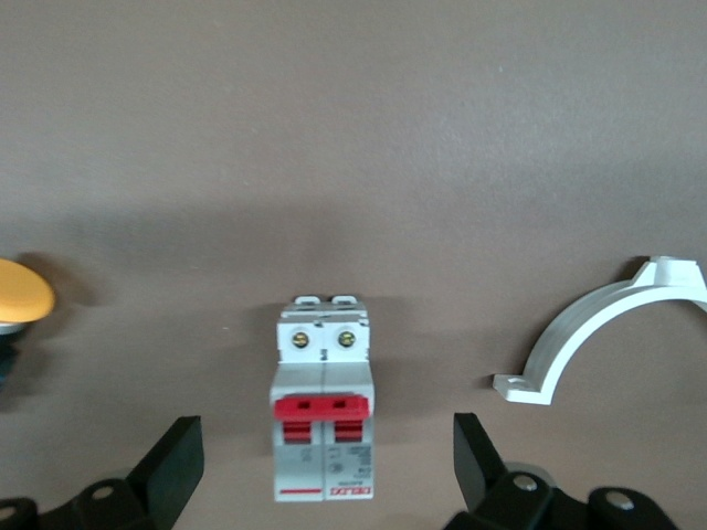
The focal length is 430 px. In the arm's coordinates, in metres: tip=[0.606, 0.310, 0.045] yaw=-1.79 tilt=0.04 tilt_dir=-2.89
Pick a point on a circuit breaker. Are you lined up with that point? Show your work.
Circuit breaker: pixel (322, 413)
Spot straight below the gripper: (328, 422)
Error right in the picture ~ -0.001 m
Error up in the picture ~ 0.014 m
Picture right, in the arm's axes = (cos(yaw), sin(yaw)) = (cos(-1.79), sin(-1.79)) = (-0.217, -0.976)
Picture up, in the arm's axes = (-sin(yaw), cos(yaw)) = (0.976, -0.217)
Move = error right * picture right + error up * picture up = -0.001 * (-0.217, -0.976) + 0.014 * (0.976, -0.217) = (0.014, -0.002) m
Goal = tip + move = (0.606, 0.310) + (0.014, -0.002) = (0.620, 0.308) m
Length of the move = sqrt(0.014**2 + (-0.002)**2) = 0.014 m
Lined up (within 0.02 m)? 0.014 < 0.02, so yes
